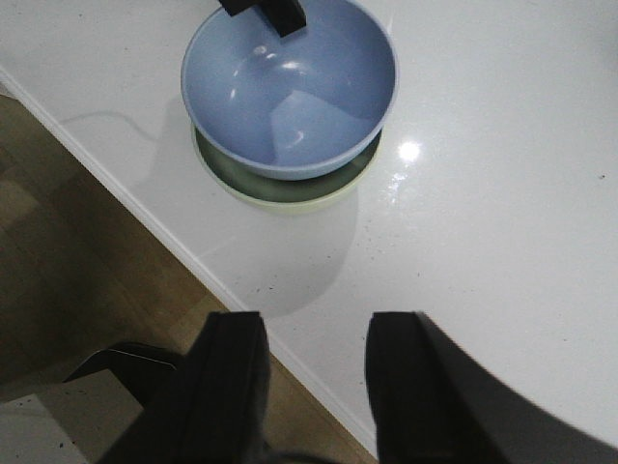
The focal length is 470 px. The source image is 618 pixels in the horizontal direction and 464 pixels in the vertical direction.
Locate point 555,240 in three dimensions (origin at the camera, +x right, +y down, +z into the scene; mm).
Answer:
(188, 15, 361)

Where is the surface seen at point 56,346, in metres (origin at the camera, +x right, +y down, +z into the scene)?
(-0.575, 0.289, 1.105)

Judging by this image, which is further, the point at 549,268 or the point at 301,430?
the point at 301,430

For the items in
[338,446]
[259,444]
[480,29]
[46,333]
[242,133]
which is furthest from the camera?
[46,333]

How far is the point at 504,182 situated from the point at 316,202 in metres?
0.165

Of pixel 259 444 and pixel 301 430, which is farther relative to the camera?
pixel 301 430

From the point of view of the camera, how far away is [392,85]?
0.980 feet

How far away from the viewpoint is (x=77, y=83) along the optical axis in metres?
0.415

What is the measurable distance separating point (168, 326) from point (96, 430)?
42.5 cm

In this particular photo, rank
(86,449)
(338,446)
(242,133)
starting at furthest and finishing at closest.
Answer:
(338,446)
(86,449)
(242,133)

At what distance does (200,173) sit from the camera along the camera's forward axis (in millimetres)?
382

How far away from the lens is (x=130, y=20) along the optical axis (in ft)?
1.449

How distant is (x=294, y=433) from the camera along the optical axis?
101.9cm

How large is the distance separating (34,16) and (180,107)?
0.176 meters

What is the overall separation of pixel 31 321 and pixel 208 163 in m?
1.035

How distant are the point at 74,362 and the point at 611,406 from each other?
1081 mm

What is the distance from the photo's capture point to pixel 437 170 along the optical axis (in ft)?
1.258

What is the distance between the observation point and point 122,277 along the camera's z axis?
1.166 meters

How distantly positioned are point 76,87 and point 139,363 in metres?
0.751

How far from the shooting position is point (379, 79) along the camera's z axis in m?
0.321

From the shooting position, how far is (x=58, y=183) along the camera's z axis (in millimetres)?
1265

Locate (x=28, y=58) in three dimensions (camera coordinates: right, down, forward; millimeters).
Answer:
(-246, -144, 425)
